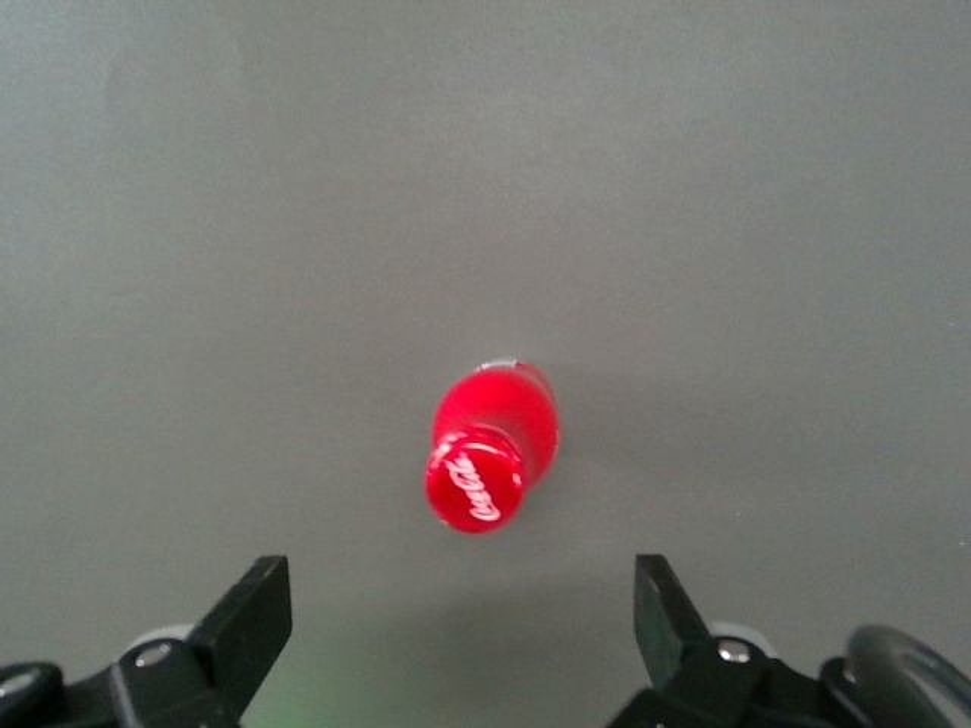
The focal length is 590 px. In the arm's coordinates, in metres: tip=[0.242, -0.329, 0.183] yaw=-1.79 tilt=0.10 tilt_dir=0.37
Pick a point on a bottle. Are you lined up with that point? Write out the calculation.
Bottle: pixel (493, 425)
Spot straight below the gripper: (495, 437)
Error right in the image ≈ 0.011 m
Error up in the image ≈ 0.035 m
Image right, in the arm's axes = (cos(yaw), sin(yaw)) = (cos(-1.79), sin(-1.79)) = (-0.217, -0.976)
Image up, in the arm's axes = (-sin(yaw), cos(yaw)) = (0.976, -0.217)
Move = error right · image right + error up · image up = 0.011 · (-0.217, -0.976) + 0.035 · (0.976, -0.217) = (0.032, -0.018) m
Goal = tip + move = (0.242, -0.329) + (0.032, -0.018) = (0.274, -0.347) m
Distance to move = √(0.032² + (-0.018)²) = 0.037 m
Lined up (within 0.02 m)? 0.037 ≥ 0.02, so no
